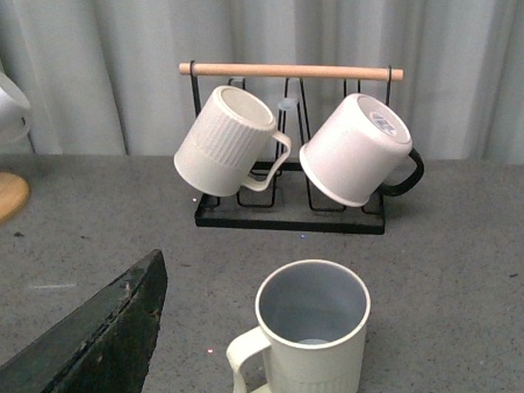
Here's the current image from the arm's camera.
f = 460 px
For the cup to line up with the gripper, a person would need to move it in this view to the left.
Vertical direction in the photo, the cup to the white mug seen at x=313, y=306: down.
